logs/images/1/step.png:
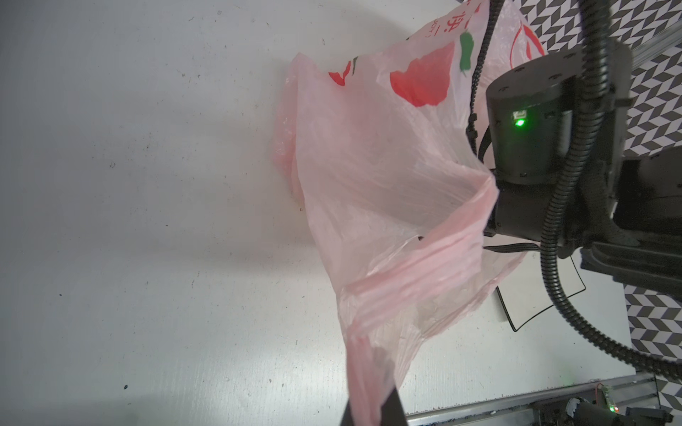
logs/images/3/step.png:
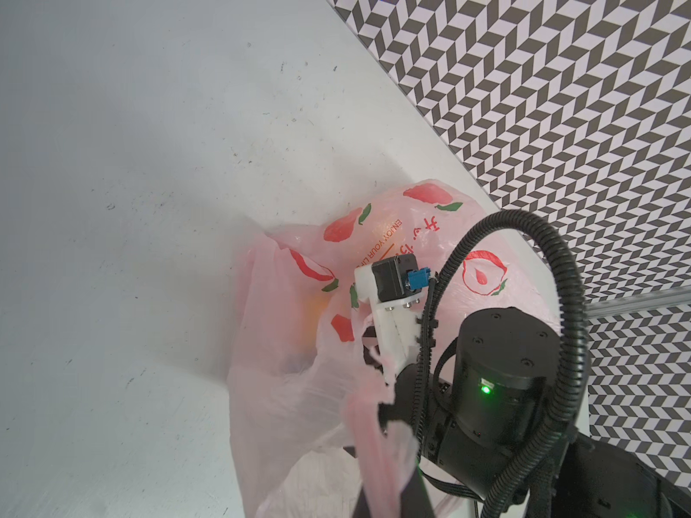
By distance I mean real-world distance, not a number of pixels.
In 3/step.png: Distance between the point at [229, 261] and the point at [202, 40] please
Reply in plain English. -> Estimated: 9.2 inches.
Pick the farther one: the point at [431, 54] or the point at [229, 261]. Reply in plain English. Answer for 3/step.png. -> The point at [431, 54] is further.
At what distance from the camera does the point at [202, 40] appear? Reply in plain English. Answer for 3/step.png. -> 13.9 inches from the camera.
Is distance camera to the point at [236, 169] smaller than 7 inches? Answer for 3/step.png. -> No.
